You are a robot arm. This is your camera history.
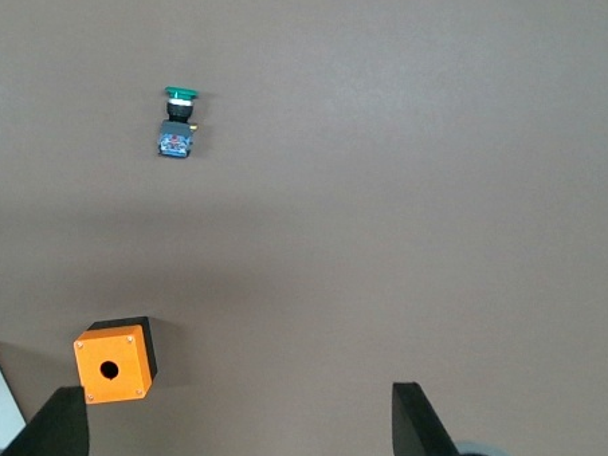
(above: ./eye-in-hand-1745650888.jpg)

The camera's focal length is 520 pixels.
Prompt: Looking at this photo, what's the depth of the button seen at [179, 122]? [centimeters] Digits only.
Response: 59.0

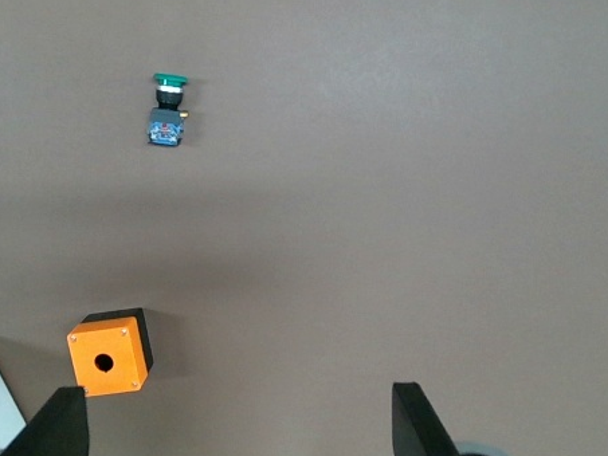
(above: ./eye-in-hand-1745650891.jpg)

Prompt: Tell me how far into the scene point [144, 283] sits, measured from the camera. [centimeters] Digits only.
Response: 63.0

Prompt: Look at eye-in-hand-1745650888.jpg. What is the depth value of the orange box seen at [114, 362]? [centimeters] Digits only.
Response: 58.8

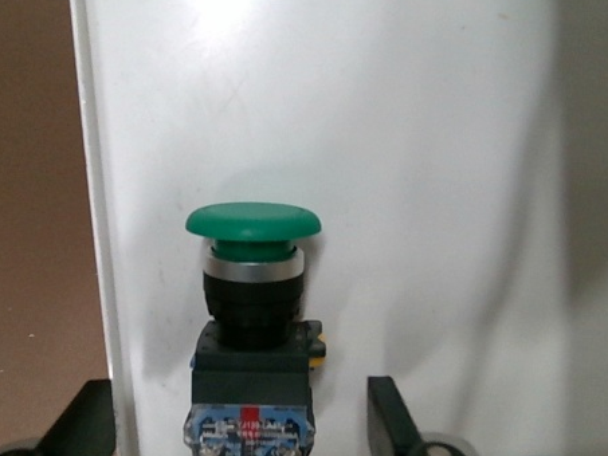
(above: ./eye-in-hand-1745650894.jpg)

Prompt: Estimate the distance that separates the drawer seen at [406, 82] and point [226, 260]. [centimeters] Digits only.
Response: 7.9

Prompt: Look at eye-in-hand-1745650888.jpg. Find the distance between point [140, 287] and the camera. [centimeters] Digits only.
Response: 63.8

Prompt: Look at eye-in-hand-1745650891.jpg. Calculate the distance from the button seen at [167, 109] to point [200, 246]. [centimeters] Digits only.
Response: 16.6

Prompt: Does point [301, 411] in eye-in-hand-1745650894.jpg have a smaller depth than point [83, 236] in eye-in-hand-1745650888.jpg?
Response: Yes

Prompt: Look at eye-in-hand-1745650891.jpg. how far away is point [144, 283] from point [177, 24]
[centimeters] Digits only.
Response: 30.9

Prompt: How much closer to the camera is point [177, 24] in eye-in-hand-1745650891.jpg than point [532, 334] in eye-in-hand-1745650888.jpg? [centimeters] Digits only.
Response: 9.7

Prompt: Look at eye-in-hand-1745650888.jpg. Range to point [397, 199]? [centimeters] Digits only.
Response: 62.7

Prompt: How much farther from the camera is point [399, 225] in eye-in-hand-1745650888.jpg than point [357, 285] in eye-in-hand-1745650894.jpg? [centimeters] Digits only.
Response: 46.1

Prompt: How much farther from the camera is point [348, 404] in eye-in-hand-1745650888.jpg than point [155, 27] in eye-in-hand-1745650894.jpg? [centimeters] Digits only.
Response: 51.7

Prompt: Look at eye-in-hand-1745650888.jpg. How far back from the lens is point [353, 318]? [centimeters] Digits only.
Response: 65.4

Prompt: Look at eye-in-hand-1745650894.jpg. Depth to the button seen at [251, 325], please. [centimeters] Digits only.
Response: 14.7

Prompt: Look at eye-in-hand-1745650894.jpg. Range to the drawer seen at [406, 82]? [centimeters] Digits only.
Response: 16.4

